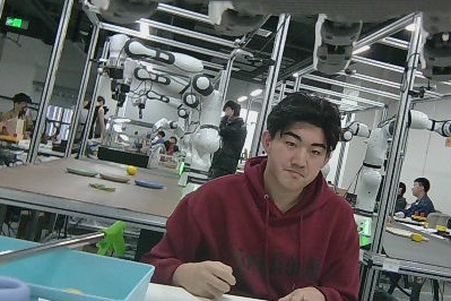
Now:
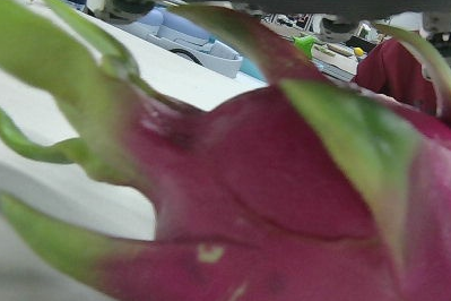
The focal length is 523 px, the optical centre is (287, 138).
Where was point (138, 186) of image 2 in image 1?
out of view
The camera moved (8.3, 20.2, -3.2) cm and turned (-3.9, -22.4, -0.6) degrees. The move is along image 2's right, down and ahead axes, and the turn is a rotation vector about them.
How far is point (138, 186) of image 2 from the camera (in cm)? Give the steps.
In image 1: out of view, so can't triangulate
Estimated depth: about 13.6 cm
